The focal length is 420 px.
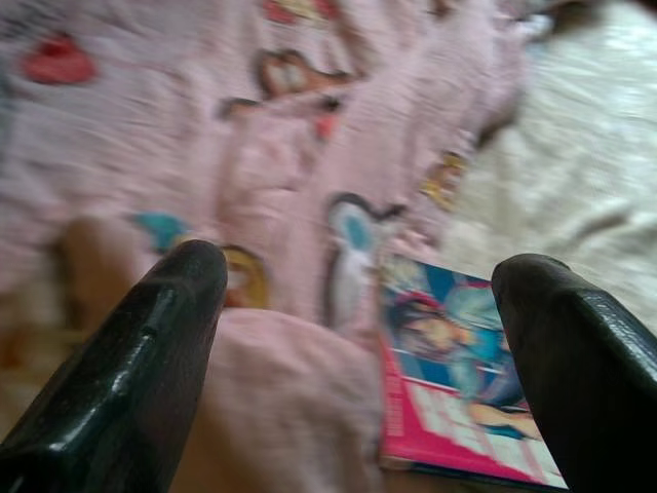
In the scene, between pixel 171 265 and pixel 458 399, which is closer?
pixel 171 265

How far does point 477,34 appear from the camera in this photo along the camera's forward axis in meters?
0.478

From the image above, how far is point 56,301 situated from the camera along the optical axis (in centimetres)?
23.6

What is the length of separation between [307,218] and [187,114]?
0.180m

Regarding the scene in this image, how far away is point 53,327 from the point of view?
234 millimetres

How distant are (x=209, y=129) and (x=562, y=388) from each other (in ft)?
1.081

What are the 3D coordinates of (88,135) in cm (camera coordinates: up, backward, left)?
(10.3, -35.4, 21.6)

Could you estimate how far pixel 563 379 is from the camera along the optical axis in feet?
0.238

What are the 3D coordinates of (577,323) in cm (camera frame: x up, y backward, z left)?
(-1.2, -6.8, -4.0)

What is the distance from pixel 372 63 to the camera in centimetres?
49.6

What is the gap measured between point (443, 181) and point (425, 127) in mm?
56

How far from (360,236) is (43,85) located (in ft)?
1.055

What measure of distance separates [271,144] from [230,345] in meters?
0.197

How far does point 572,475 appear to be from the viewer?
7.2cm

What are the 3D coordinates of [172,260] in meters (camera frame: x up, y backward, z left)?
(-0.002, -0.088, 0.035)

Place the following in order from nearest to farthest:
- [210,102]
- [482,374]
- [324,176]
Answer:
[482,374]
[324,176]
[210,102]

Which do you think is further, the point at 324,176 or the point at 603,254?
the point at 603,254

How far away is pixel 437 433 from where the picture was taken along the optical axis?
10.20 inches

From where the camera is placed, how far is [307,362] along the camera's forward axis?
22.1cm

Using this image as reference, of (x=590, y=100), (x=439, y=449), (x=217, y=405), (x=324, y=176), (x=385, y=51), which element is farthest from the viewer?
(x=590, y=100)

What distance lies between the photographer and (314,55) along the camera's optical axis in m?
0.493

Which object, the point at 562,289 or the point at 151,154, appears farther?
the point at 151,154

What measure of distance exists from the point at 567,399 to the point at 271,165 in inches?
11.46
